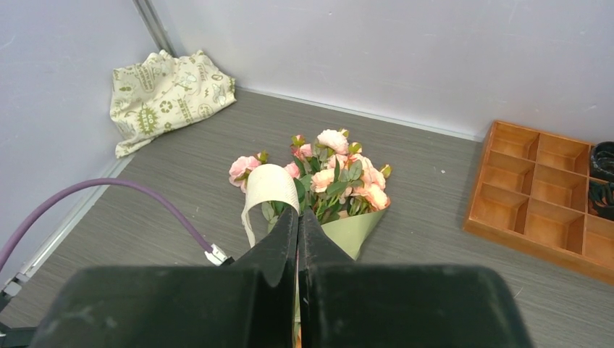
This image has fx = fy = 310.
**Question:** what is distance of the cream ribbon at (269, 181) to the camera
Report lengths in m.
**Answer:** 0.157 m

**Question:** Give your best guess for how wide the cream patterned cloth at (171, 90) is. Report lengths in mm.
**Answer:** 202 mm

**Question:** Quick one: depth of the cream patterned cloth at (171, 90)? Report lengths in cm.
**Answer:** 78.0 cm

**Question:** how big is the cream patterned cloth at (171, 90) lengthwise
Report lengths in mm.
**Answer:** 292 mm

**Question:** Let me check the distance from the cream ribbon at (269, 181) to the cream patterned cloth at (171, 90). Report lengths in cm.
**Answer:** 73.0 cm

